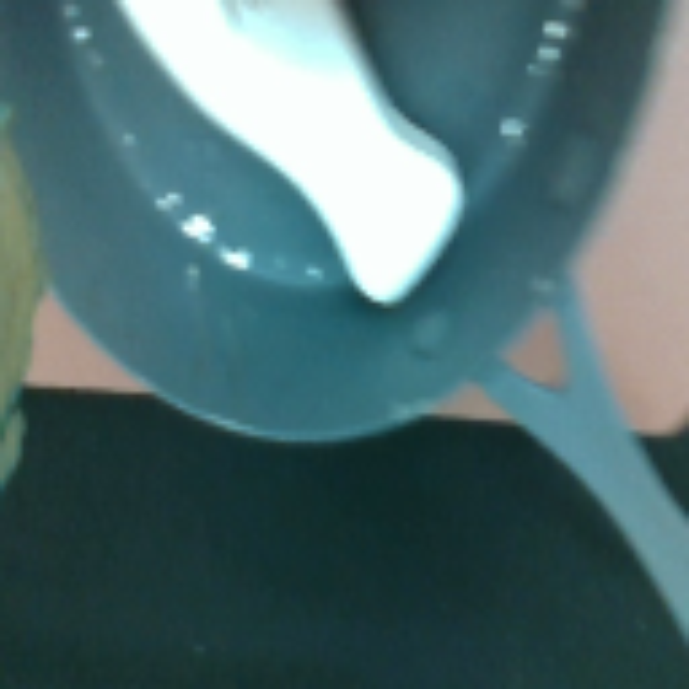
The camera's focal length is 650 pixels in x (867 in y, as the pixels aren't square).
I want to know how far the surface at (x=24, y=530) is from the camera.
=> 23.3 cm
